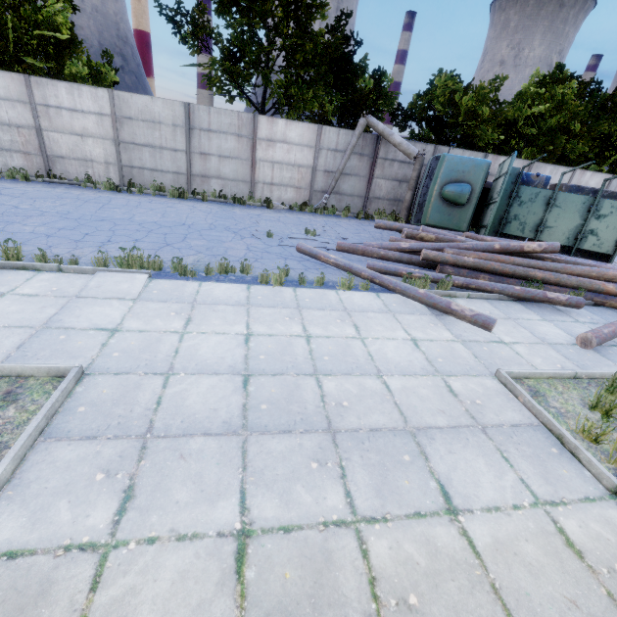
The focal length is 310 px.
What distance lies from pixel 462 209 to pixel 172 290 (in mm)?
11355

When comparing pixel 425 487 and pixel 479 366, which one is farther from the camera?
pixel 479 366

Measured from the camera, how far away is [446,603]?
2.39m

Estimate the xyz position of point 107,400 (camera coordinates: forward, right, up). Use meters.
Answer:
(3.63, -2.33, -1.06)

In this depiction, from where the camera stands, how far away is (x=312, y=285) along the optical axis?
7389mm

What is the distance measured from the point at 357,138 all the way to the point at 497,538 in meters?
15.4

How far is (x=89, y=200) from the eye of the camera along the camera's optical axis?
451 inches

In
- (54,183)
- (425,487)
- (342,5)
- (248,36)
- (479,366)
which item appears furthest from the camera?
(342,5)

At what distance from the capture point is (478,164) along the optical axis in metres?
11.9

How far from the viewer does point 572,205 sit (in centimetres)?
1287

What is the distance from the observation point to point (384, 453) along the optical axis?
3.50 m

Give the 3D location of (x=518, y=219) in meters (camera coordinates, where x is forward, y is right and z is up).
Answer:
(13.59, 9.11, 3.85)

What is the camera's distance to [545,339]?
659cm

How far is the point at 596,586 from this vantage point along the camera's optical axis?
2635mm

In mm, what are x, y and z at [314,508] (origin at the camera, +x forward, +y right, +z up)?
(2871, 57, -1831)

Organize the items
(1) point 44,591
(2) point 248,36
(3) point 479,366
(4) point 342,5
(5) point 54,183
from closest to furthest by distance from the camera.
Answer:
(1) point 44,591 → (3) point 479,366 → (5) point 54,183 → (2) point 248,36 → (4) point 342,5

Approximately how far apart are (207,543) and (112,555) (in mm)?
682

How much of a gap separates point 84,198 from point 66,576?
42.4 feet

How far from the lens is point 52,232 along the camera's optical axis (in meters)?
8.07

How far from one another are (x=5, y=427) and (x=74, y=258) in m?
4.88

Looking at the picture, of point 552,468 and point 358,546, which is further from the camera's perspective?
point 552,468

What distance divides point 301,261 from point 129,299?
4.50m

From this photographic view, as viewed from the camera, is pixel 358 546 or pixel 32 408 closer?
pixel 358 546
